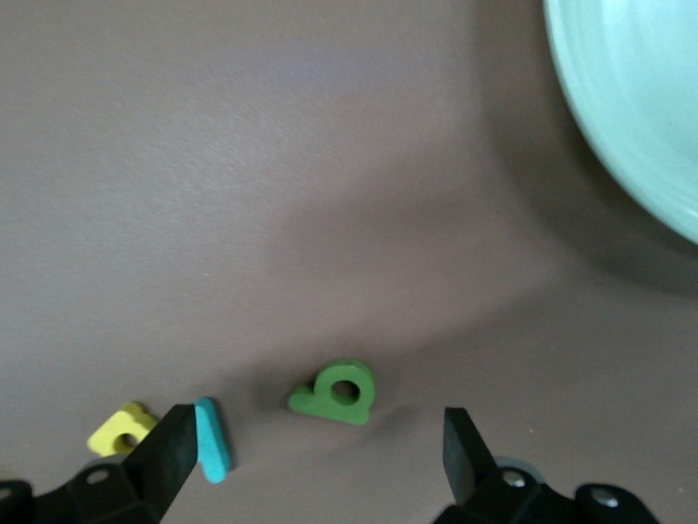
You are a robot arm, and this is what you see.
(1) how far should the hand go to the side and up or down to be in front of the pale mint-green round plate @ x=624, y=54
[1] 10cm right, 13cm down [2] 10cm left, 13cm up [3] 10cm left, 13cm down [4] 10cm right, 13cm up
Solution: [4]
